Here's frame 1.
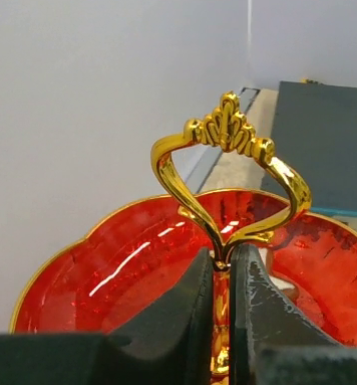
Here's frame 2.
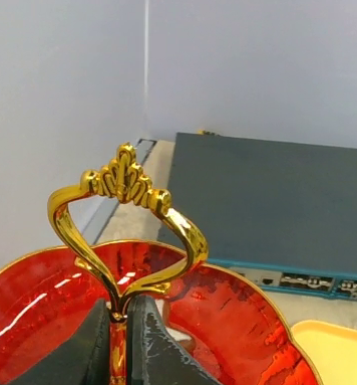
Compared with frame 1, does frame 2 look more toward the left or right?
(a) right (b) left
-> a
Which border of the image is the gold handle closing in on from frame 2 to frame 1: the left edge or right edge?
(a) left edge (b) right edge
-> b
